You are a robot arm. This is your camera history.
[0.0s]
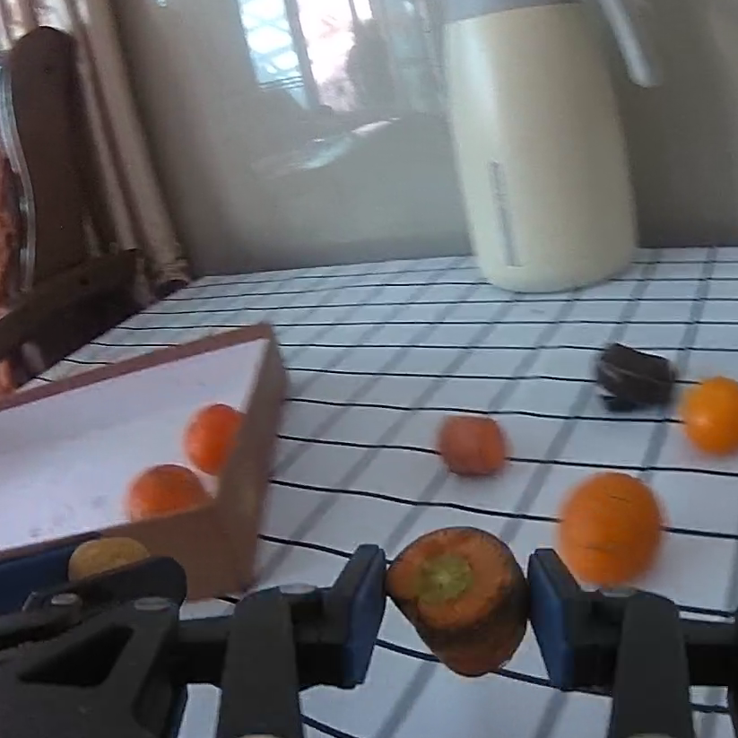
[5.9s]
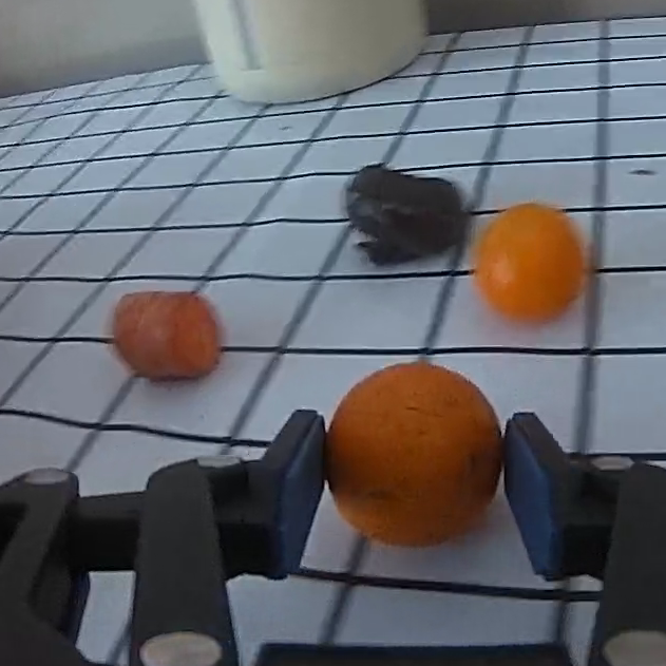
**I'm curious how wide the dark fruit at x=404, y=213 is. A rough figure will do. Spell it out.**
Four centimetres

